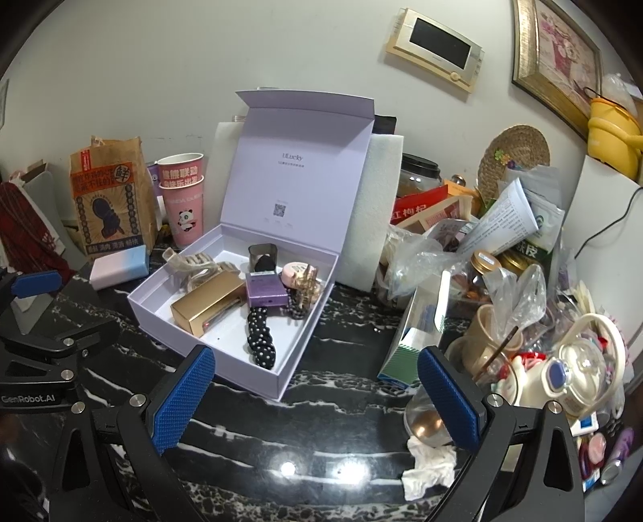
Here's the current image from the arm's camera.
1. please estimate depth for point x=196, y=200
0.398 m
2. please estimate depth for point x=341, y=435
0.217 m
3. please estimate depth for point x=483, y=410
0.058 m
